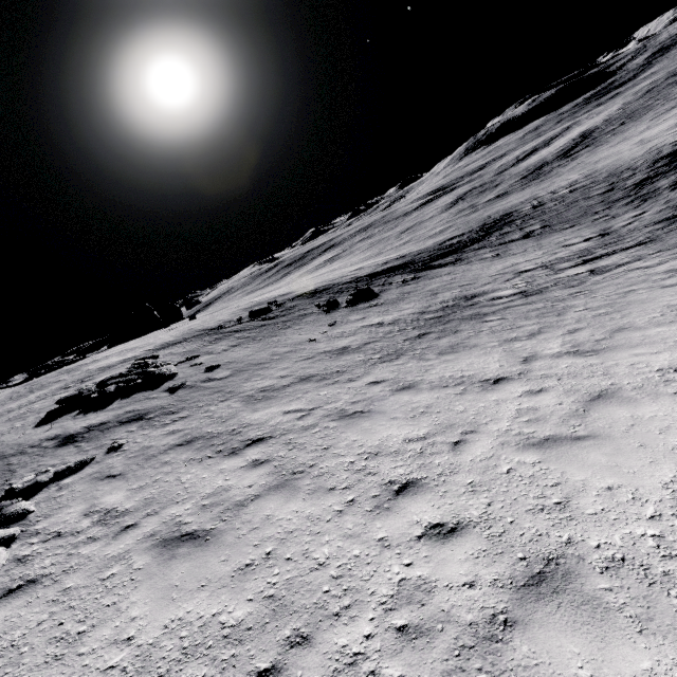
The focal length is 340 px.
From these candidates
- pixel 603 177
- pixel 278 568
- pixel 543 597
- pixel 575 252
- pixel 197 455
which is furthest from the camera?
pixel 603 177

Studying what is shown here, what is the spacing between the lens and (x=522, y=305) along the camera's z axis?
46.8 ft

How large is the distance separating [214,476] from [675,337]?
1061 cm

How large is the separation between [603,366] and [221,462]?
28.2 feet

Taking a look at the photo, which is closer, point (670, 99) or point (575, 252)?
point (575, 252)

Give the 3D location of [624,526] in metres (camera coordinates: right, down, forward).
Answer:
(3.04, 2.00, 3.60)

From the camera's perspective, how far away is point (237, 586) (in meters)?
4.18

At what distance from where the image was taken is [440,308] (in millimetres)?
17625

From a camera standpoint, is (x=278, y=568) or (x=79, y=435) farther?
(x=79, y=435)

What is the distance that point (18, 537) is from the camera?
21.2ft

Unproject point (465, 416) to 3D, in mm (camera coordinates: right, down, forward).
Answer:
(2590, 1580, 6879)

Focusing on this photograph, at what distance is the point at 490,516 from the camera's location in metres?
4.23

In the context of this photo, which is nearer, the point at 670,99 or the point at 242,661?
the point at 242,661

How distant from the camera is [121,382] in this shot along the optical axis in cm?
1574

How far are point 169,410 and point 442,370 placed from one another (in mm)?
9317

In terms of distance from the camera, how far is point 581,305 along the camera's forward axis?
12.2 metres

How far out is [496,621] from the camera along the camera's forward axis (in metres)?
3.05

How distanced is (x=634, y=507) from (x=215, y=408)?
33.7 ft

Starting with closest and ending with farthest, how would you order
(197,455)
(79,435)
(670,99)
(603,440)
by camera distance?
(603,440) → (197,455) → (79,435) → (670,99)

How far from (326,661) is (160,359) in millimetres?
20145

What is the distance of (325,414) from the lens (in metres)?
8.62

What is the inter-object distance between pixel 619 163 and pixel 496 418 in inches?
1589

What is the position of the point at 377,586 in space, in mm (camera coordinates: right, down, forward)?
(424, 2727, 3721)
